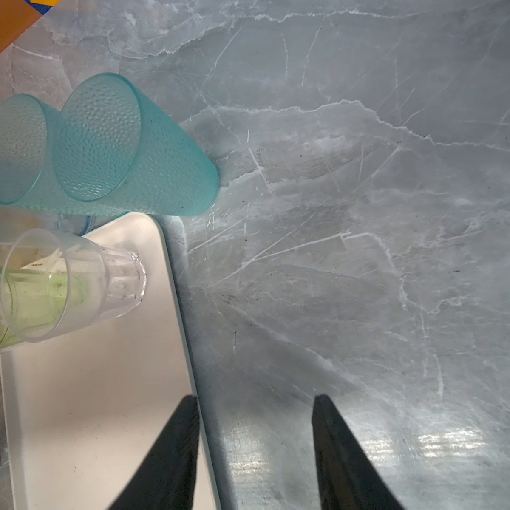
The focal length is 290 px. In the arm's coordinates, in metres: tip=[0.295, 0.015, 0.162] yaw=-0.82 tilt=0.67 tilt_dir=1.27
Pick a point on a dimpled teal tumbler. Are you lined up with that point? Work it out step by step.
Dimpled teal tumbler: pixel (129, 162)
Where the gripper would land if lowered straight down: (324, 330)
Gap right in the image ≈ -0.100 m
Gap up in the image ≈ 0.108 m
Image right, in the arm's axes = (cos(yaw), sin(yaw)) = (cos(-0.82), sin(-0.82)) = (0.682, -0.731)
Image up, in the arm's axes = (-sin(yaw), cos(yaw)) = (0.731, 0.682)
Move = gap right * image right + gap up * image up = -0.100 * (0.682, -0.731) + 0.108 * (0.731, 0.682) = (0.011, 0.147) m
New position = tip + move = (0.295, 0.015) + (0.011, 0.147) = (0.306, 0.162) m
Length of the move = sqrt(0.011^2 + 0.147^2) = 0.147 m
Lined up (within 0.02 m)? 0.147 >= 0.02, so no
